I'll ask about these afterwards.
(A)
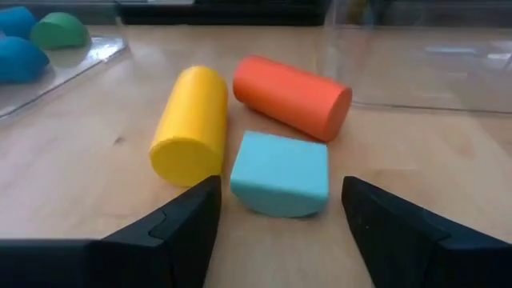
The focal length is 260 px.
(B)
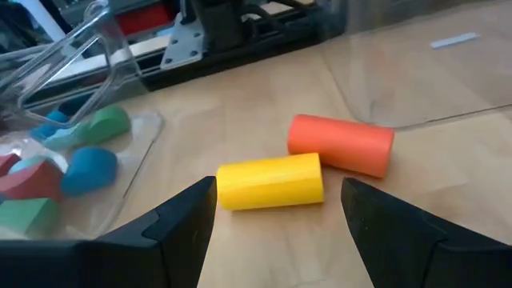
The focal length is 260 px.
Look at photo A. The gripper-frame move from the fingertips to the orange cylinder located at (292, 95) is 0.7 cm to the right, 3.5 cm up and 3.5 cm forward.
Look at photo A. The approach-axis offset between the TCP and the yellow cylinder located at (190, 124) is 0.8 cm.
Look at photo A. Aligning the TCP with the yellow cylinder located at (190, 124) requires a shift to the left.
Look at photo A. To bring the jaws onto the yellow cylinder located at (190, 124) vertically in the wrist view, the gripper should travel 2.7 cm up.
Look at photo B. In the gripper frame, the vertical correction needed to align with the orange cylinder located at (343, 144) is 0.4 cm up.
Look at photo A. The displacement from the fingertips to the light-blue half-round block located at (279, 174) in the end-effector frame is 0.2 cm to the left, 1.2 cm up and 0.7 cm back.
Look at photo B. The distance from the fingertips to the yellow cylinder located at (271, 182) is 3.8 cm.
